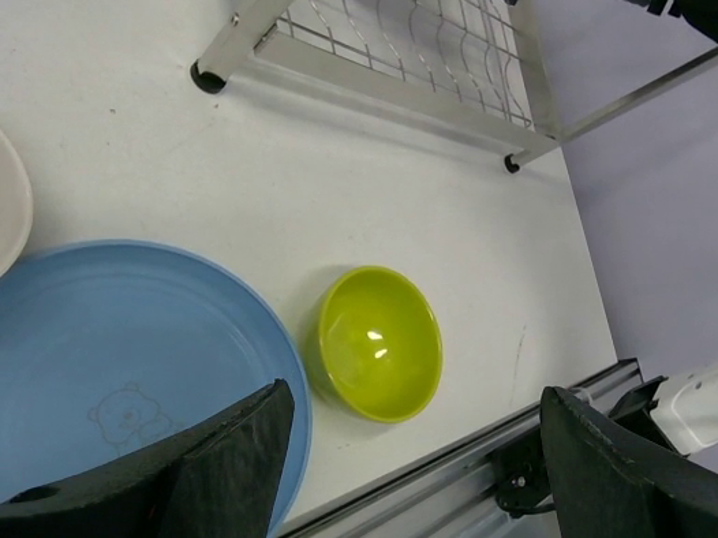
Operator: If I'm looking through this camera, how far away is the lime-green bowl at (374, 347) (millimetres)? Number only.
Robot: 419
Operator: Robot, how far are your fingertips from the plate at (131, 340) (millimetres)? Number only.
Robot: 230
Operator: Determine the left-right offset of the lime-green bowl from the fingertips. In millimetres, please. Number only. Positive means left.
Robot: 43
